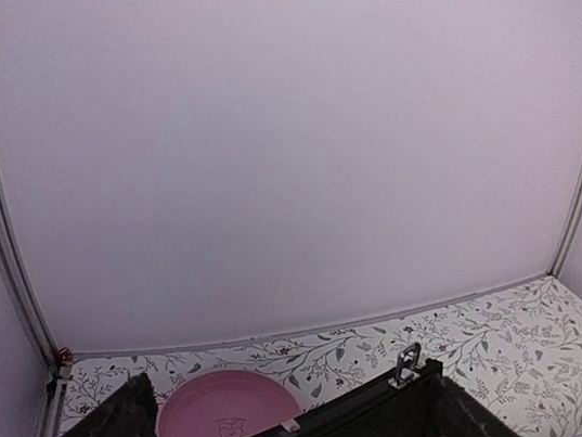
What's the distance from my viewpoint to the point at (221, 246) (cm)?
55.1 centimeters
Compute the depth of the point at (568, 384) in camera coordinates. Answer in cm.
49.3 centimeters
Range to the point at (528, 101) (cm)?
58.8 centimeters
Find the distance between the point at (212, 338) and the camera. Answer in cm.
62.0 centimeters
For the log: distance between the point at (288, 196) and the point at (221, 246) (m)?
0.126 meters
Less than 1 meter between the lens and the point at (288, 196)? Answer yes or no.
yes
